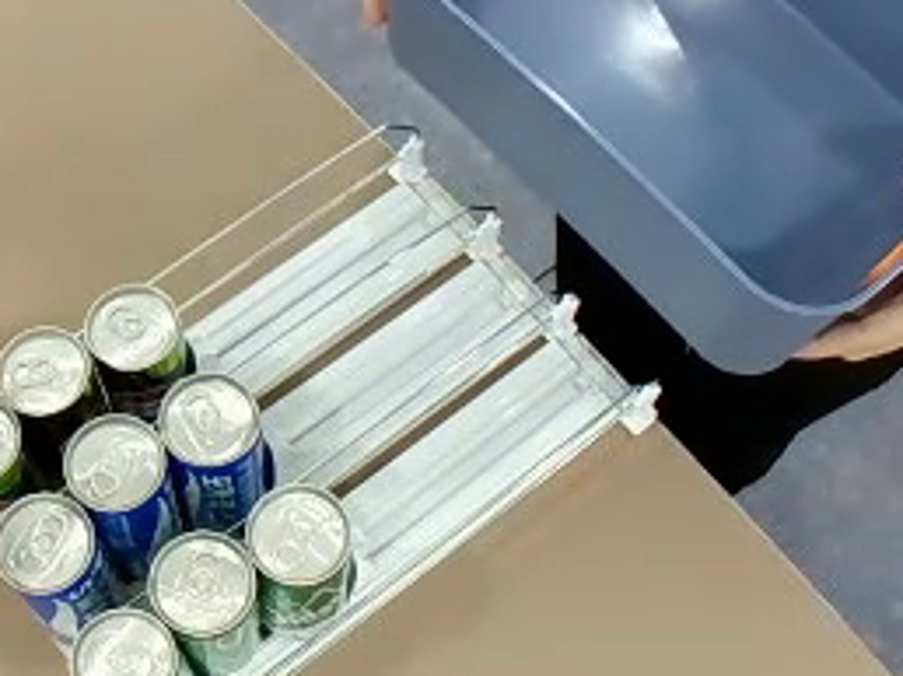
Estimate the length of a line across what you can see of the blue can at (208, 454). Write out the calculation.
True size ~ 4.5 cm
Edge pixels: (176, 464), (264, 439)
Apparent size = sqrt((264 - 176)**2 + (464 - 439)**2) = 91 px
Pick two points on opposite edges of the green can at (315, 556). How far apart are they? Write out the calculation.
True size ~ 4.7 cm
Edge pixels: (256, 570), (351, 549)
Apparent size = sqrt((351 - 256)**2 + (570 - 549)**2) = 97 px
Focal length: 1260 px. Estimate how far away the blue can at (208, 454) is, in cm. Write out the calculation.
Distance = focal length * true size / apparent size = 1260 * 4.5 / 91 = 62.3 cm
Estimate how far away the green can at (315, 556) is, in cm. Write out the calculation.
Distance = focal length * true size / apparent size = 1260 * 4.7 / 97 = 61.1 cm
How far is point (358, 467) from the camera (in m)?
0.762
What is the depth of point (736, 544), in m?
0.744
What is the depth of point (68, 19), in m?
0.910
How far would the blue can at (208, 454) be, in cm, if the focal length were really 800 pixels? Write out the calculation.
Distance = focal length * true size / apparent size = 800 * 4.5 / 91 = 39.6 cm
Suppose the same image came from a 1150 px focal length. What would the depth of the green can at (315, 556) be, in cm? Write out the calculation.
Distance = focal length * true size / apparent size = 1150 * 4.7 / 97 = 55.7 cm
